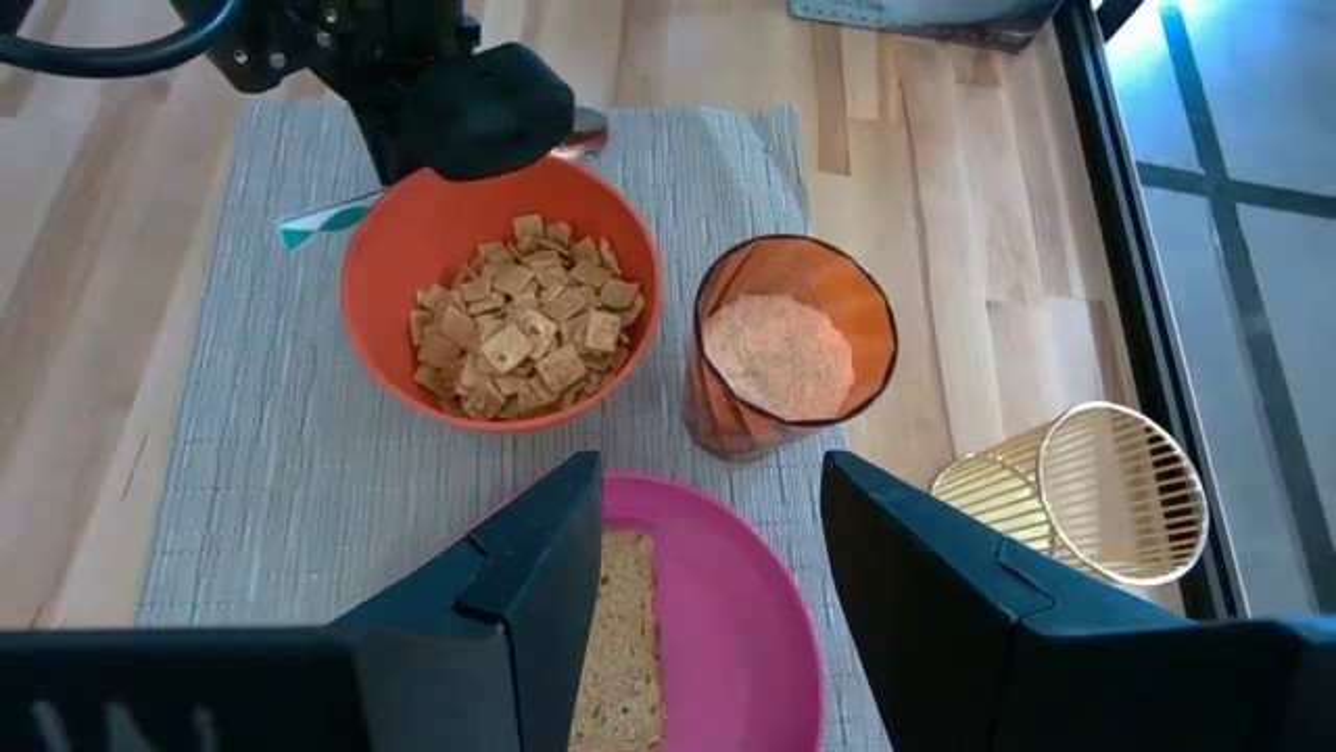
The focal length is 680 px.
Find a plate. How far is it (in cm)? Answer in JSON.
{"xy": [740, 659], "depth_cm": 33.3}
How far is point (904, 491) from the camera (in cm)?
8.9
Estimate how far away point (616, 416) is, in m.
0.377
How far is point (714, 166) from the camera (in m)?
0.449
